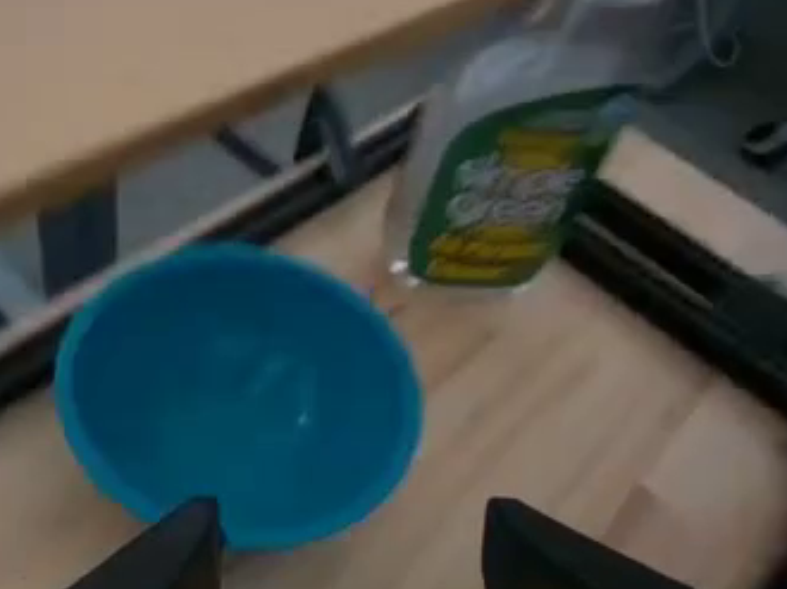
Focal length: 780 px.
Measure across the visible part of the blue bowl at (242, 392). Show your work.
Actual size ~ 15.7 cm
Edges: (60, 340), (418, 450)
Size in pixels = sqrt((418 - 60)**2 + (450 - 340)**2) = 375 px
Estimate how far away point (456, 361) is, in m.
0.450
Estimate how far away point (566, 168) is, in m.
0.403
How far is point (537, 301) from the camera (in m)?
0.492
